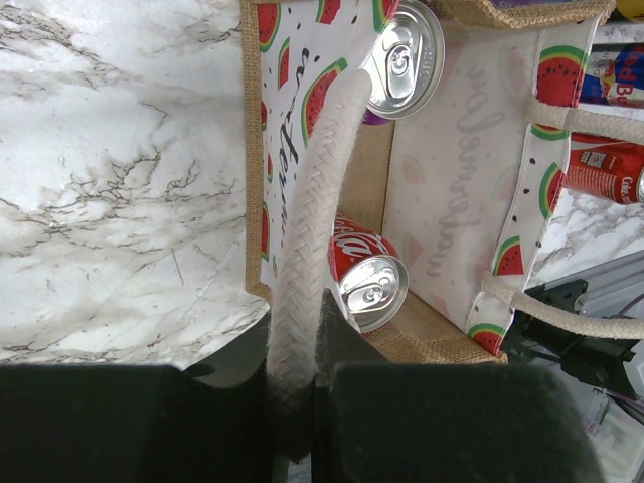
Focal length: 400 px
Q1. What's the distance to the surface at (x=551, y=79) from the camera position? (Unit: inches)
A1. Around 8.3in

Q2. What's the depth to the surface at (x=85, y=451)? (Unit: inches)
A2. Around 1.2in

Q3. Checking: how far is the surface at (x=499, y=42) from my camera right now? (Unit: inches)
A3. Around 9.1in

Q4. please estimate depth for the surface at (x=198, y=284)
(Unit: inches)
A4. Around 12.3in

Q5. Can you measure the surface at (x=257, y=151) to the surface at (x=288, y=83)? (Unit: inches)
A5. Around 3.2in

Q6. How far would I have to move to get from the surface at (x=551, y=79) to the surface at (x=572, y=353) in a straight line? (Unit: inches)
A6. Around 15.0in

Q7. Is the surface at (x=288, y=83) more than 10in from where the picture was taken? (Y/N)
A7. N

Q8. Which is closest to the camera between the surface at (x=257, y=151) and the surface at (x=572, y=353)?
A8. The surface at (x=257, y=151)

